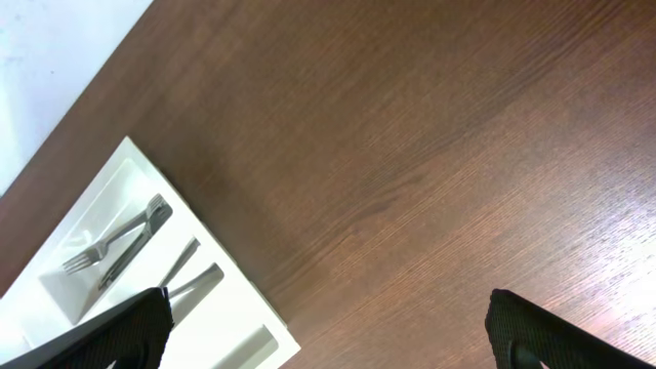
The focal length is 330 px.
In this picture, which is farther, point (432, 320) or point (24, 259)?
point (24, 259)

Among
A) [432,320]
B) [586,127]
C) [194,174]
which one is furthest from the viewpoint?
[194,174]

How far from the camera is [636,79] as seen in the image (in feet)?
1.039

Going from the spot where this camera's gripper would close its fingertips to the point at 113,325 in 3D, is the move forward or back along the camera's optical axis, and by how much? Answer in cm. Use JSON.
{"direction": "back", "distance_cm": 2.3}

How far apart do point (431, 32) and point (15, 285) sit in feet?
2.137

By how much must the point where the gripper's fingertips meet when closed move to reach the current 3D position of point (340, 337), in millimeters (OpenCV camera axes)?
(19, 153, 310)

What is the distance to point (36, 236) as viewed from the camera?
52.9cm

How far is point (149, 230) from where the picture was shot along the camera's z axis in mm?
458

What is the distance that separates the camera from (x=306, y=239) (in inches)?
16.20

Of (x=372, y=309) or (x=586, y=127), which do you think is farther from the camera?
(x=372, y=309)

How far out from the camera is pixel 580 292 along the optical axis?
1.105 ft

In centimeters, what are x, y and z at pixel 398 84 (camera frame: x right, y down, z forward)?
(8.3, -11.2, 37.6)

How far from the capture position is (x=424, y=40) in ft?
1.201

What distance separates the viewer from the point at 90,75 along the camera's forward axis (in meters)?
0.484

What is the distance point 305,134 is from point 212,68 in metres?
0.158

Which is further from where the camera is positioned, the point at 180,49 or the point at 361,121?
the point at 180,49

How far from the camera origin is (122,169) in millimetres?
426

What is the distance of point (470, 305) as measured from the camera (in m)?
0.365

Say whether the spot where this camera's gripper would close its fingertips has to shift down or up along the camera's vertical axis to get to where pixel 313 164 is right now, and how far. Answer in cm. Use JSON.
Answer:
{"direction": "up", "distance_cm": 5.8}

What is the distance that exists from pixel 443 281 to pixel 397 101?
208 millimetres

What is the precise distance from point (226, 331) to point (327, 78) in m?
0.351

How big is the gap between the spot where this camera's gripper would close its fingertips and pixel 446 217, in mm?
304

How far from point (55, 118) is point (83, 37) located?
147mm

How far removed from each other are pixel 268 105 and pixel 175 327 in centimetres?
32.5

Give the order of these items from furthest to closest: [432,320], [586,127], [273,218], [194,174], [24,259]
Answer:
[24,259] → [194,174] → [273,218] → [432,320] → [586,127]

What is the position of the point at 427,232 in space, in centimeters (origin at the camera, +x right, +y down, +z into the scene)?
(11.5, 5.5, 37.4)

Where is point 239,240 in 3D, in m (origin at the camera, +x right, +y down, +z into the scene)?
(-0.112, 0.074, 0.436)
